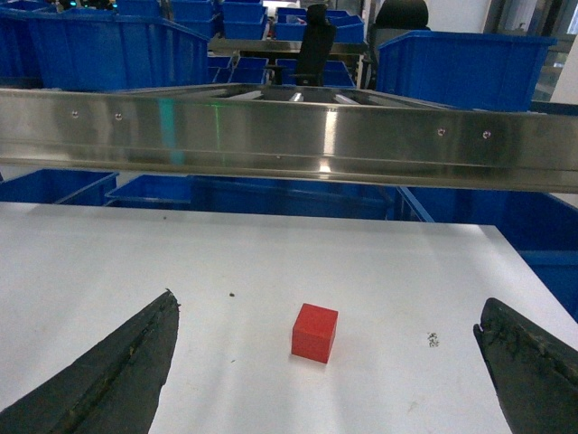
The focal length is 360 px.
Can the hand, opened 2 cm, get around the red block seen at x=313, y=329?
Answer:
No
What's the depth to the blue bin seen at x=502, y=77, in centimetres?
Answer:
90
